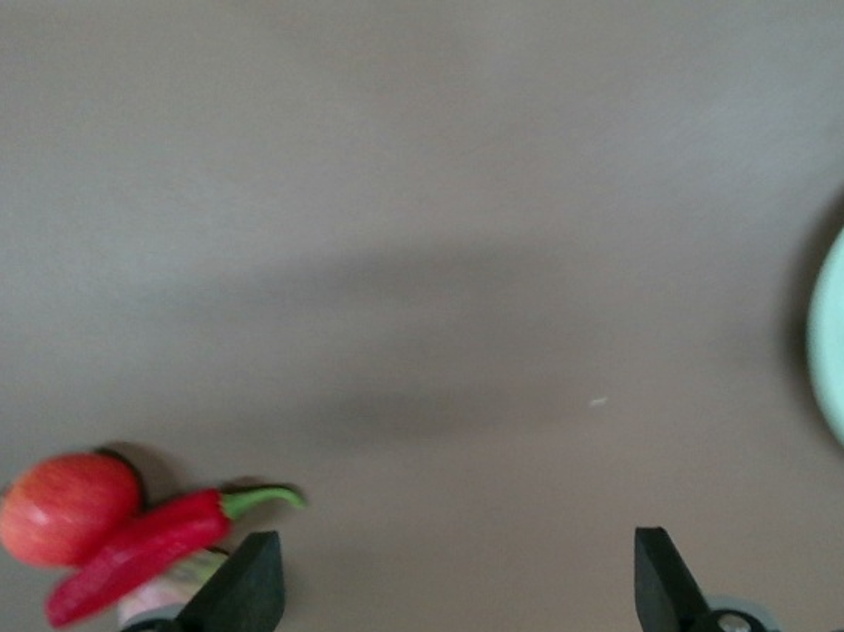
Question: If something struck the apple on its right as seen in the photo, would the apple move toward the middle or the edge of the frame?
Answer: The edge.

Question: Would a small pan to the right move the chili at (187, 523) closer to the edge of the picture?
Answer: Yes.

